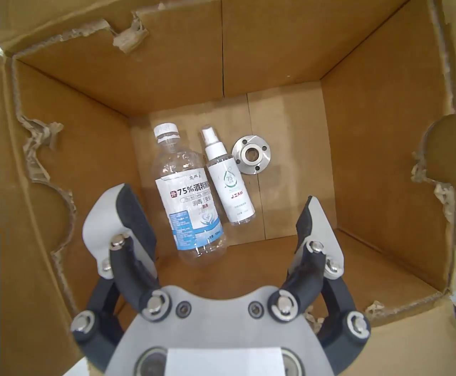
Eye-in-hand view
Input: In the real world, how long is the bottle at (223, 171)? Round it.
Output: about 14 centimetres
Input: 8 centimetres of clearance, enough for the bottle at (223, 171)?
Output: yep
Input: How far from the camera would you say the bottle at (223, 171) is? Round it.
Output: about 22 centimetres
